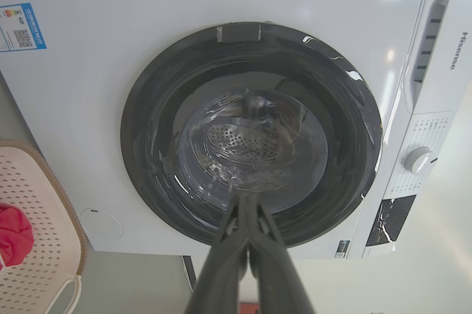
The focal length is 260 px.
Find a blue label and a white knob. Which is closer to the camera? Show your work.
Blue label: pixel (10, 27), depth ≈ 43.6 cm
White knob: pixel (418, 160), depth ≈ 55.8 cm
Depths: 43.6 < 55.8
Answer: blue label
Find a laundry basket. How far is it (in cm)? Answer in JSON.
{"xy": [43, 219], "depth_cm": 49.6}
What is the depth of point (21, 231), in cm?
47.3
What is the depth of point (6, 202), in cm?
46.8
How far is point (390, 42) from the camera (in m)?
0.44
